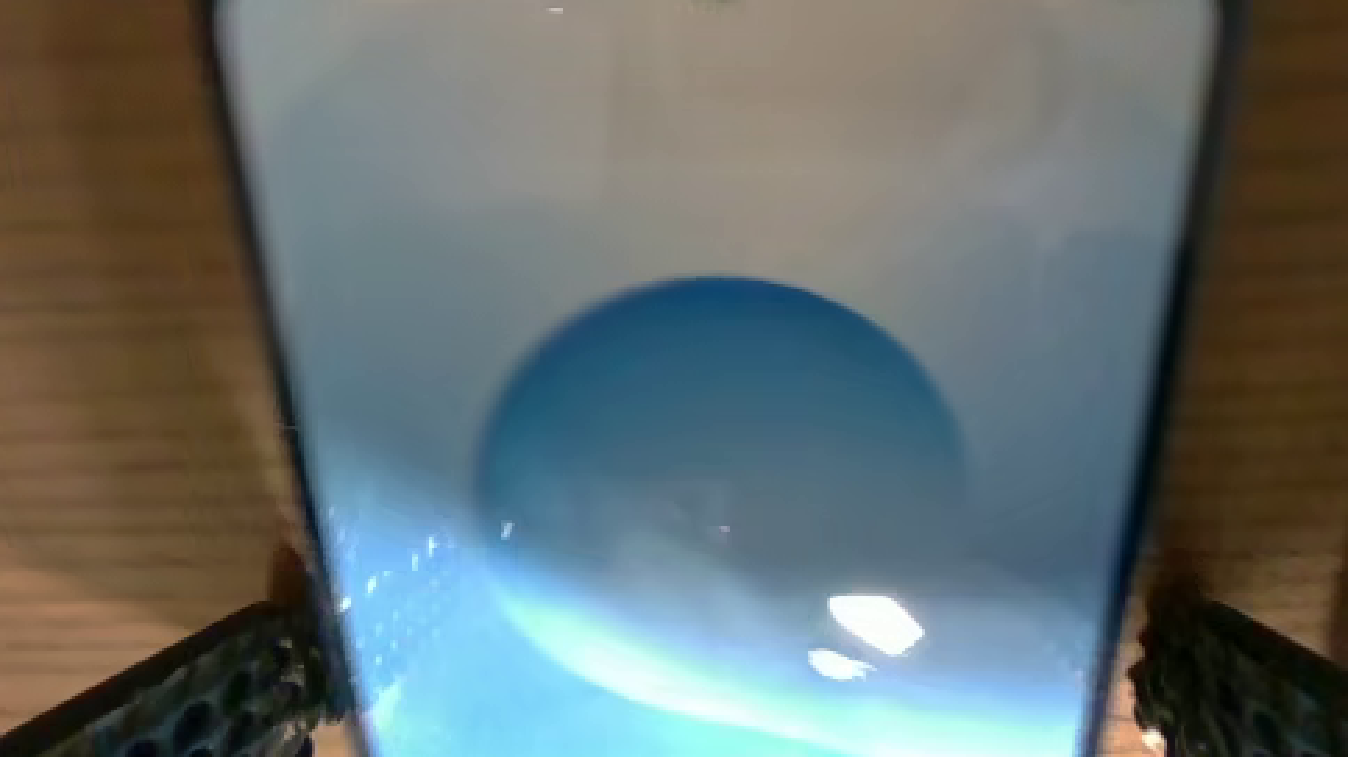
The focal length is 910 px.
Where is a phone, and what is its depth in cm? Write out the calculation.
Position in the image: (728, 165)
Opposite edges: (279, 363), (1171, 363)
Size in the image = 1171 - 279 = 892 px
Physical size ≈ 8.2 cm
Distance from the camera = focal length · physical size / size in the image = 910 · 8.2 / 892 = 8.4 cm
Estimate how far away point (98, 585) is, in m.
0.093
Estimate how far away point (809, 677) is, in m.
0.092
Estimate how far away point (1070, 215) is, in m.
0.078
